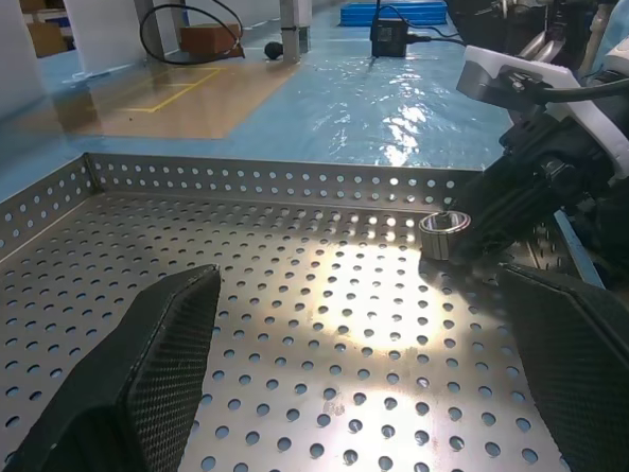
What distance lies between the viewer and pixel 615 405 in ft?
0.207

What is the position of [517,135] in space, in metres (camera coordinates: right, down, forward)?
(0.124, -0.062, 0.256)

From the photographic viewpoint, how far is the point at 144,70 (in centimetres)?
88.7

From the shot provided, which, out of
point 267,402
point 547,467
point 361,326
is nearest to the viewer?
point 547,467

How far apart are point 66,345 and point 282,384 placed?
0.132 metres

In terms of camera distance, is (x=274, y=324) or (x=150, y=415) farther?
(x=274, y=324)

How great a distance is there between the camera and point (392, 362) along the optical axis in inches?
8.49

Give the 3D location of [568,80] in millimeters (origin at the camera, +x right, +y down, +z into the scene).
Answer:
(137, -85, 226)

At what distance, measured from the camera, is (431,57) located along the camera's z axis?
88.5 centimetres

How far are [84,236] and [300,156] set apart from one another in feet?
0.739

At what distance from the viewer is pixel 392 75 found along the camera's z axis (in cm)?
75.6

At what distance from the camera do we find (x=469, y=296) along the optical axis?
255mm

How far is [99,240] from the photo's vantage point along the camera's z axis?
0.332m

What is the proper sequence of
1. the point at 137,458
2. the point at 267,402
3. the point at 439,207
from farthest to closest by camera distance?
1. the point at 439,207
2. the point at 267,402
3. the point at 137,458

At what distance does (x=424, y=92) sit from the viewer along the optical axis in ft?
2.125

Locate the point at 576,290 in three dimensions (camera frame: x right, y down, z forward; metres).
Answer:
(0.049, 0.010, 0.077)

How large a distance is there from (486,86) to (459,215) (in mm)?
84

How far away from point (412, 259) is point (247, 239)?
124 millimetres

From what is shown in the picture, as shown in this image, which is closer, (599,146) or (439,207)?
(599,146)

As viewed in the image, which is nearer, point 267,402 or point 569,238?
point 267,402

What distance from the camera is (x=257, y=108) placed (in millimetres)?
608

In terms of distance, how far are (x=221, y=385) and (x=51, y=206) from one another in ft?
0.822

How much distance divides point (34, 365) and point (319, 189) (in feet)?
0.761
